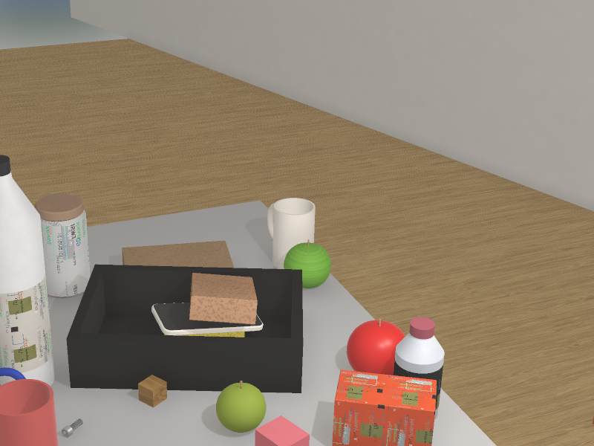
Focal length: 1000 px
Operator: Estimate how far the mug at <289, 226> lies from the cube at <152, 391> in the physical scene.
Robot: Around 1.3 feet, point to point.
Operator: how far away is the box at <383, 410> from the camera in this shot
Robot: It's roughly 3.8 feet from the lens.
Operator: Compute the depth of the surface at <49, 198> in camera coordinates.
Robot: That's 4.9 feet.
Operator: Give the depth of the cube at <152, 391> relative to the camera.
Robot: 4.1 feet from the camera.
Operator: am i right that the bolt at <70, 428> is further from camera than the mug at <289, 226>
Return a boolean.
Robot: False
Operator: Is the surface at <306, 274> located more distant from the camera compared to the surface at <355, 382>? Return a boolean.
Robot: True
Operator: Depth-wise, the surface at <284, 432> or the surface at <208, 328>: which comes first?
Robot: The surface at <284, 432> is closer to the camera.
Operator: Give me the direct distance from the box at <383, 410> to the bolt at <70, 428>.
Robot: Around 1.2 feet.
